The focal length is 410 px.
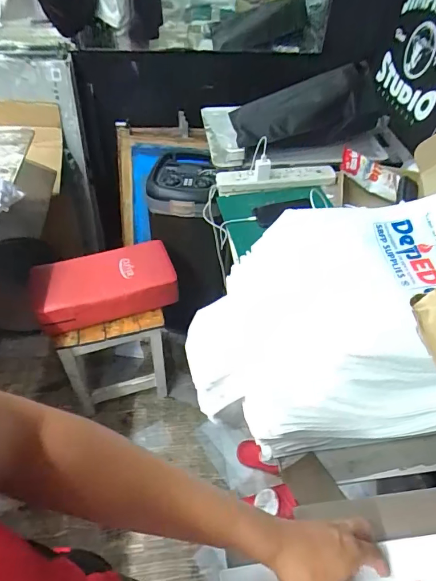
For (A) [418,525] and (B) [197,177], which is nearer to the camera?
(A) [418,525]

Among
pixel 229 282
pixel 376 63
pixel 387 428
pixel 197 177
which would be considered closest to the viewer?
pixel 387 428

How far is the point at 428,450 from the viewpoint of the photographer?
0.669 m

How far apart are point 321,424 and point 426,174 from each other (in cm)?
77.6

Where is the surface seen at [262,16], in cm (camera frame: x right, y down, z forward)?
(19.3, -119.7, 180.2)

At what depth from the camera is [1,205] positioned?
1000mm

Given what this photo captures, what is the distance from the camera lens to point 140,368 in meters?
1.693

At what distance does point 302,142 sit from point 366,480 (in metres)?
0.941

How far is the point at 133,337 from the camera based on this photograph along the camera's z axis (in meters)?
1.236

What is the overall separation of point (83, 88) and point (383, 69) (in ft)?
3.677

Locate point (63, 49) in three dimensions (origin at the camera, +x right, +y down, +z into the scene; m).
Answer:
(-0.574, -0.894, 1.531)

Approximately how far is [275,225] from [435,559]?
47.2 centimetres

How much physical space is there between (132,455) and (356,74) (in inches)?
48.67

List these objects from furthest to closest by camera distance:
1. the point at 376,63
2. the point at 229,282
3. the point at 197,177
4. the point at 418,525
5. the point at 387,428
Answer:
the point at 376,63 → the point at 197,177 → the point at 229,282 → the point at 387,428 → the point at 418,525

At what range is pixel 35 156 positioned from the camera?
62.88 inches

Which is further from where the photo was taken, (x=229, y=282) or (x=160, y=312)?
(x=160, y=312)

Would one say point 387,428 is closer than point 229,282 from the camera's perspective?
Yes

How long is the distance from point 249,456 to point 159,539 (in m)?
0.373

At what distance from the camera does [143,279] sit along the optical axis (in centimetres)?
120.0

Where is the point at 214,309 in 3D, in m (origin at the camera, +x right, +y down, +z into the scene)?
(-0.006, 0.032, 0.719)

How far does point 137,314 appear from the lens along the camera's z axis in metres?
1.213

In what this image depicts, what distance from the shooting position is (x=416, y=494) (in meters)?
0.515

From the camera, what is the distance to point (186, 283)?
1346 millimetres
